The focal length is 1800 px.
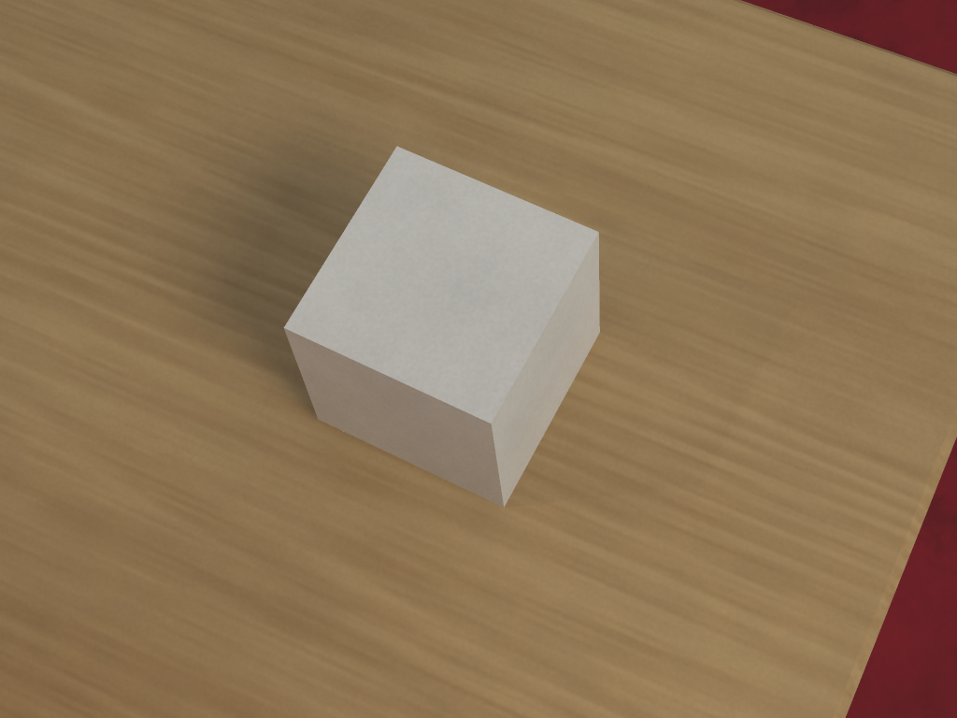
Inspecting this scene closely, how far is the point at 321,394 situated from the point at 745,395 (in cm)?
8.1

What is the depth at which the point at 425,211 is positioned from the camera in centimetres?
31.8

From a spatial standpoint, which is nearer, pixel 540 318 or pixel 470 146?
pixel 540 318

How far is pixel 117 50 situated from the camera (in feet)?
1.269

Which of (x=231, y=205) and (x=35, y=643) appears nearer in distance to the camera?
(x=35, y=643)

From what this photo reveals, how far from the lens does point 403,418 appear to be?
0.321m

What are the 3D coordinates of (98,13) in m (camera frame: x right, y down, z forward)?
(-0.083, -0.075, 0.391)

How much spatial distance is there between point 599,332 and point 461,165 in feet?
0.157

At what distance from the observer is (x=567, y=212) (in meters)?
0.363

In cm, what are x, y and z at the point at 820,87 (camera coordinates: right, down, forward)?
(7.1, -5.6, 37.1)

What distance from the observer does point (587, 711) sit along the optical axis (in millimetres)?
320

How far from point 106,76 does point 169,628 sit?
0.408 feet

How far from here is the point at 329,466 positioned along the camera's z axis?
0.343m

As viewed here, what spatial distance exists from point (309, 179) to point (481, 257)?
0.069 metres

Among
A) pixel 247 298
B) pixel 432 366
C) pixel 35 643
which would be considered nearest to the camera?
pixel 432 366

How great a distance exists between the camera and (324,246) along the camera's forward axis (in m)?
0.363

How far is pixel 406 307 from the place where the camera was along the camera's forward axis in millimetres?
310
